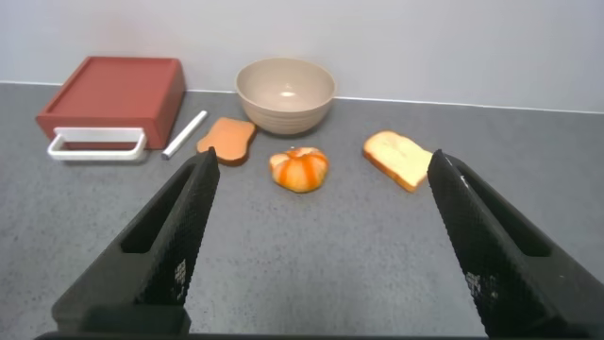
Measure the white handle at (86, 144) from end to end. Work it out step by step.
Real size: about 15.7 cm
Edges: (50, 144), (145, 144)
Apparent size = 145 - 50 = 95 px
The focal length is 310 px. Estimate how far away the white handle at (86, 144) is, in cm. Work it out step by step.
Depth = focal length * real size / apparent size = 310 * 15.7 / 95 = 51.2 cm
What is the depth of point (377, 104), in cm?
73.8
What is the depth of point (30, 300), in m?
0.389
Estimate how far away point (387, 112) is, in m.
0.715
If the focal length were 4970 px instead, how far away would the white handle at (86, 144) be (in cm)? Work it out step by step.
Depth = focal length * real size / apparent size = 4970 * 15.7 / 95 = 821.4 cm
